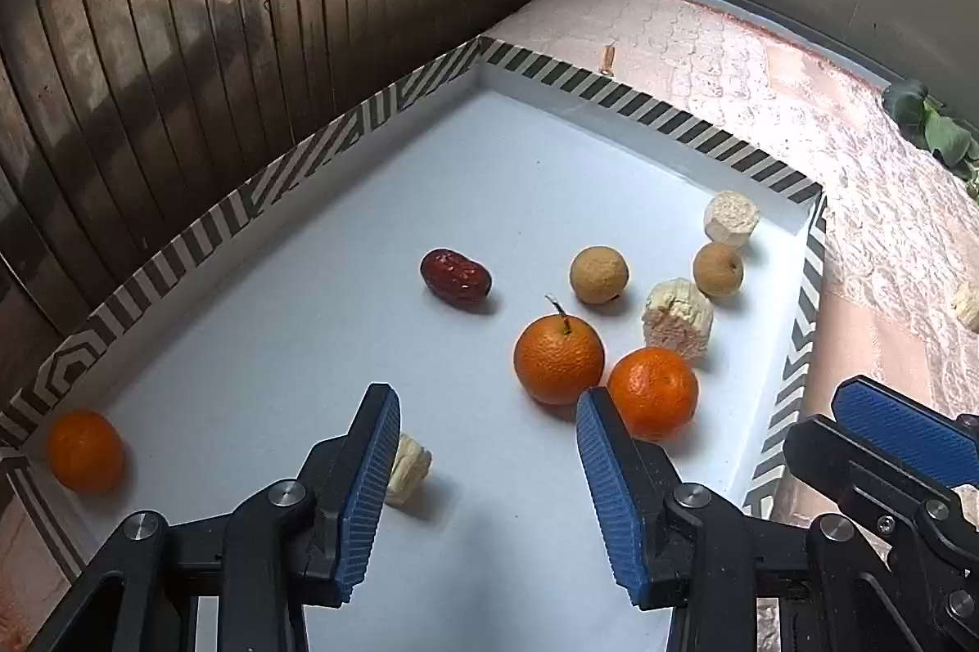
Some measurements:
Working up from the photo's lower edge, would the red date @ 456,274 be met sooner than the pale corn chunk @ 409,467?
No.
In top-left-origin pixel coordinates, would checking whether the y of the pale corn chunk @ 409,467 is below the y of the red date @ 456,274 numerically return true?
No.
